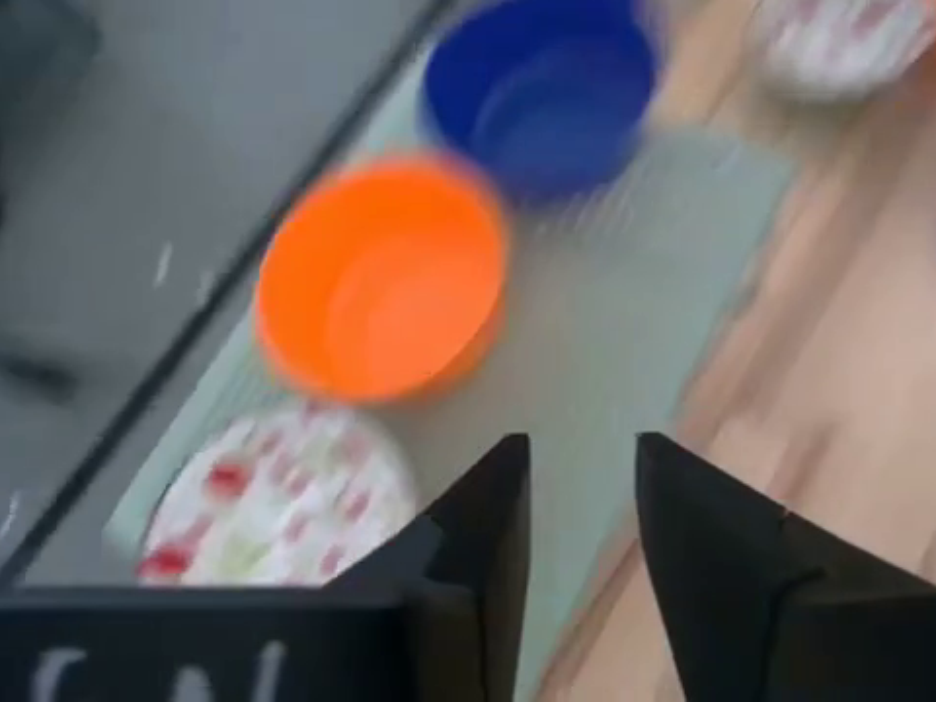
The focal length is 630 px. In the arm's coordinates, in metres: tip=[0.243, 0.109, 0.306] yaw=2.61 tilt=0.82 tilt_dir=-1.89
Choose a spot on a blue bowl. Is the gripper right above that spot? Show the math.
Blue bowl: pixel (539, 75)
Going straight down, the gripper lands at: (660, 603)
Offset right in the picture: about -0.035 m
Offset up in the picture: about 0.255 m
Picture right, in the arm's axes = (cos(yaw), sin(yaw)) = (cos(2.61), sin(2.61)) = (-0.862, 0.507)
Picture up, in the arm's axes = (-sin(yaw), cos(yaw)) = (-0.507, -0.862)
Move = offset right * picture right + offset up * picture up = -0.035 * (-0.862, 0.507) + 0.255 * (-0.507, -0.862) = (-0.099, -0.238) m
Target = tip + move = (0.243, 0.109) + (-0.099, -0.238) = (0.144, -0.129) m
Distance to move = sqrt((-0.099)^2 + (-0.238)^2) = 0.258 m
Lined up (within 0.02 m)? 0.258 >= 0.02, so no
